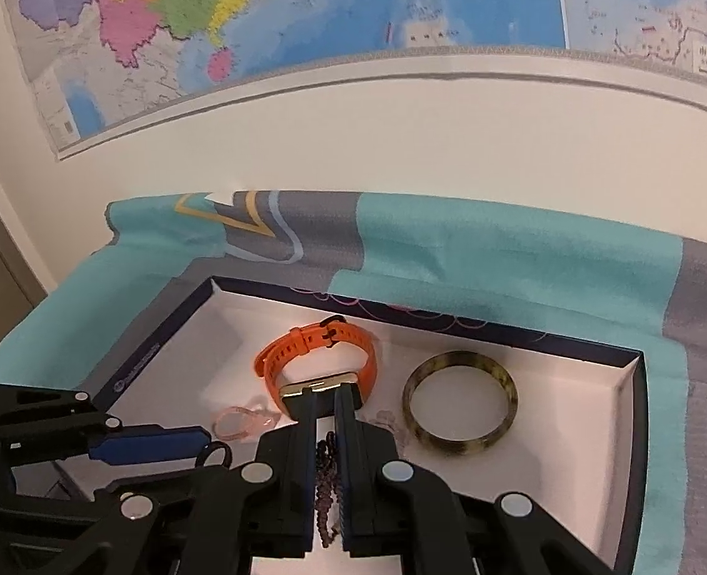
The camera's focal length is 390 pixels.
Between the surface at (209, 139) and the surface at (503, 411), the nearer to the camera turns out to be the surface at (503, 411).
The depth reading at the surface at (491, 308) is 24 cm.
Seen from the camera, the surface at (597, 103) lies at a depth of 19 cm.
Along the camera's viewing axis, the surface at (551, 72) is 19 cm out.
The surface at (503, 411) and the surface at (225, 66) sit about 34 cm from each other.
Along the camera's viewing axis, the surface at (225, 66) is 29 cm out.
